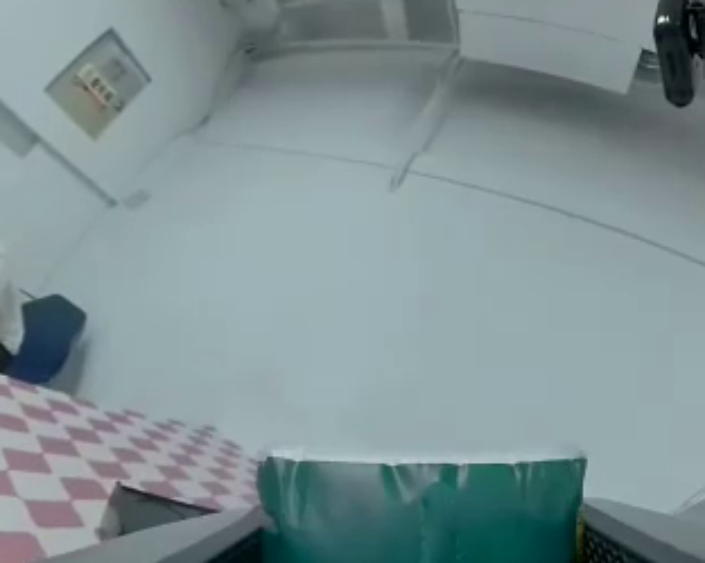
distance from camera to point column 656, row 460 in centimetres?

68.2 cm

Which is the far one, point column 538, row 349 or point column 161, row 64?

point column 161, row 64

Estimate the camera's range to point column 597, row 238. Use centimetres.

109.3 cm

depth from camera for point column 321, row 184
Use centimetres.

170.6 cm

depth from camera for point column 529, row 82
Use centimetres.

164.3 cm

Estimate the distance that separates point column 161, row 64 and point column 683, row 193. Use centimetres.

315.2 cm

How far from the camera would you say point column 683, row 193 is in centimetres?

104.8 cm

